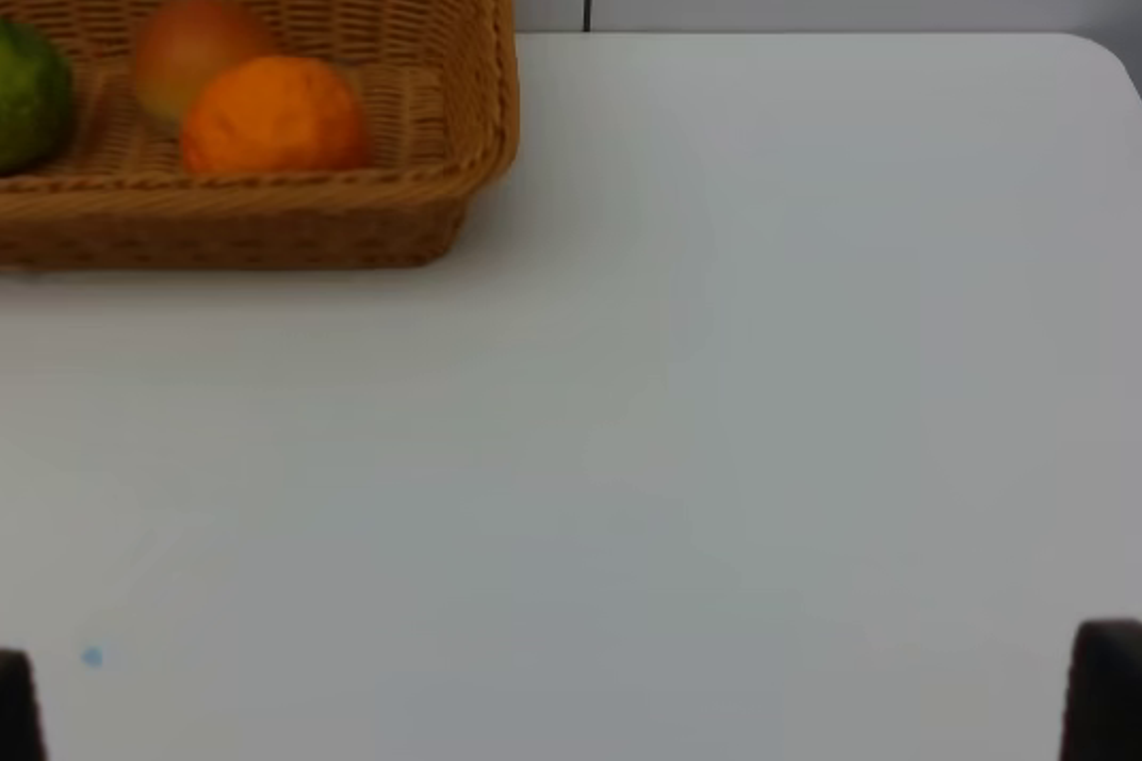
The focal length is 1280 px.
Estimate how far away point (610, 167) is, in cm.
59.1
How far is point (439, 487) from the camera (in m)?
0.47
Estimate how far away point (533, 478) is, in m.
0.47
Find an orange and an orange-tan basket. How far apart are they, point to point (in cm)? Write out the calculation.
Orange: at (278, 114), depth ~ 49.6 cm
Orange-tan basket: at (405, 3), depth ~ 61.1 cm
Difference in the image plane ~ 8.5 cm
Depth difference = 61.1 - 49.6 = 11.5 cm
Total distance = sqrt(difference in the image plane**2 + depth difference**2) = sqrt(8.5**2 + 11.5**2) = 14.3 cm
